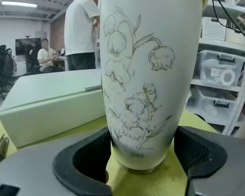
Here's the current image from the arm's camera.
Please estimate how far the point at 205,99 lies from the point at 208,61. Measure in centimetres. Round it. It comes to 39 centimetres.
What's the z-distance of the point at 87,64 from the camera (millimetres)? About 973 millimetres from the camera.
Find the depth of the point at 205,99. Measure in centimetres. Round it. The point at 205,99 sits about 74 centimetres away.
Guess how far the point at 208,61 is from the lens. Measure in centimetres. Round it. It's 59 centimetres away.
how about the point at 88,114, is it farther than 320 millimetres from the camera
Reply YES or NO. NO
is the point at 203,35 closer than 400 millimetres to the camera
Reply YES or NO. NO
